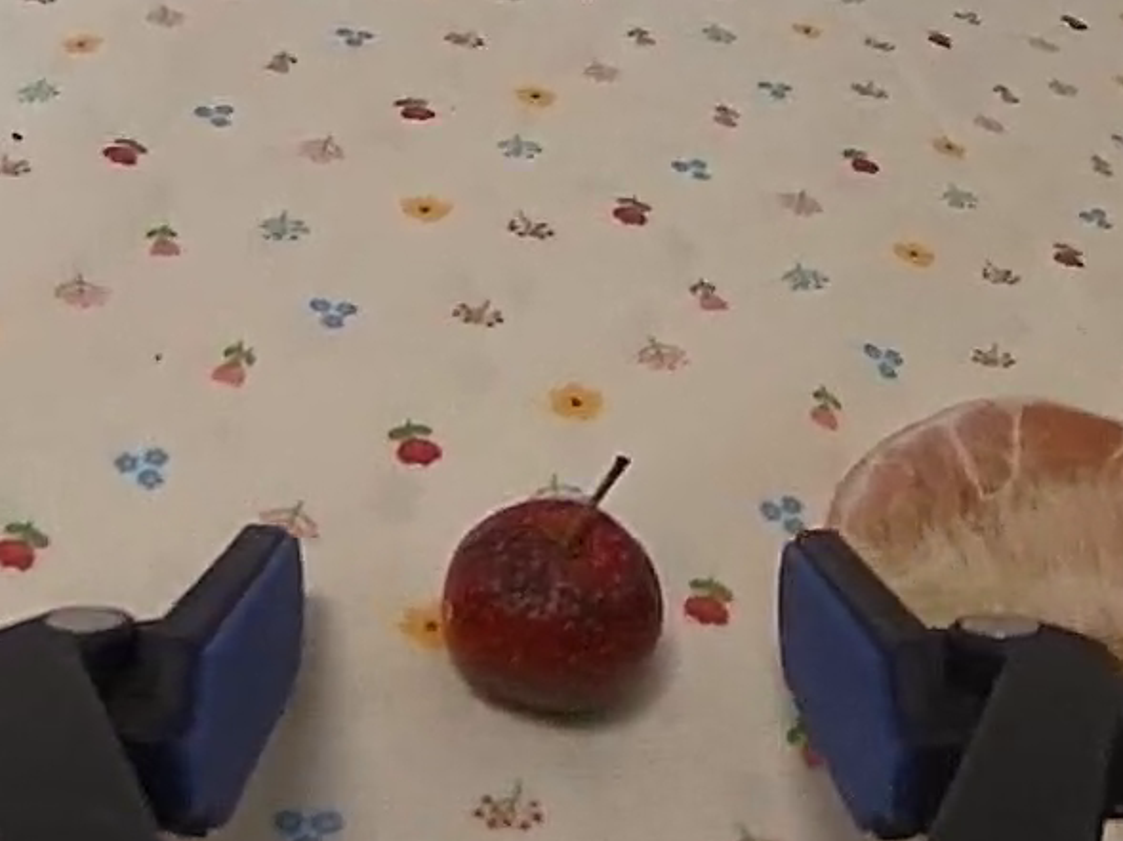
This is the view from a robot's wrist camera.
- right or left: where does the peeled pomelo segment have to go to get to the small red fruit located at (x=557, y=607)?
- Left.
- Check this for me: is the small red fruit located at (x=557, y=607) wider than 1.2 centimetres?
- Yes.
